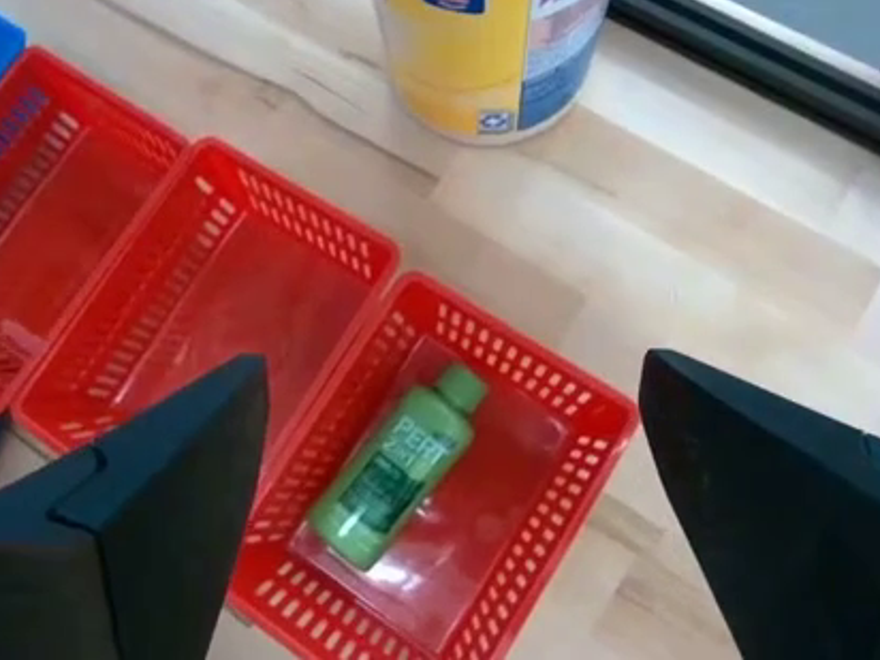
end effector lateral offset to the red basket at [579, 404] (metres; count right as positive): +0.066
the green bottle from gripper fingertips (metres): 0.207
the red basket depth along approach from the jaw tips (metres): 0.169
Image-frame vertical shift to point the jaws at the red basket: down
